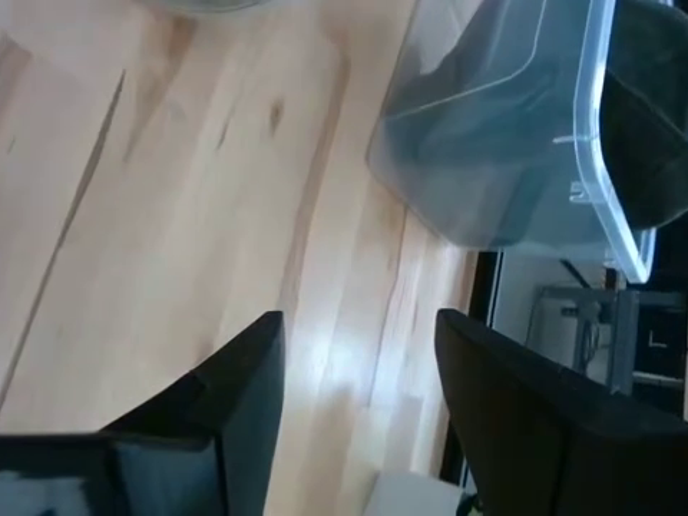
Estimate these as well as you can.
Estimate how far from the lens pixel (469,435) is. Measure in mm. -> 89 millimeters.
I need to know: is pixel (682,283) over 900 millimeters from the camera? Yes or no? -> Yes.
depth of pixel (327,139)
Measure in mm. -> 305 millimeters.
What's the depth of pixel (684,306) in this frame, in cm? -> 204.3 centimeters.
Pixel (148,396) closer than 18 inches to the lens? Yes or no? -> Yes.
